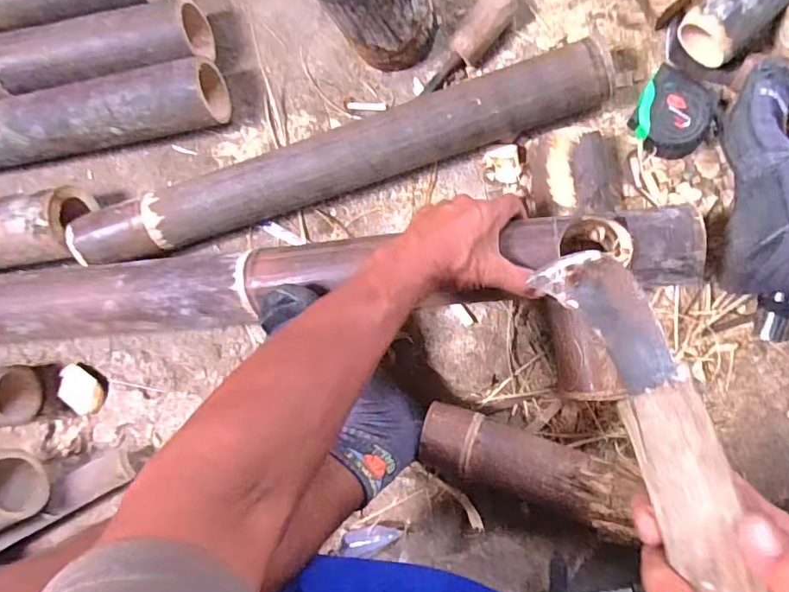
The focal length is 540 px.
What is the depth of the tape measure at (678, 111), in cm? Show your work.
Edges: (698, 81), (655, 156)
Actual span ≈ 9.3 cm
Span in pixels = √((698 − 655)² + (156 − 81)²) = 86 px
Depth = focal length × actual span / span in pixels = 540 × 9.3 / 86 = 58.4 cm
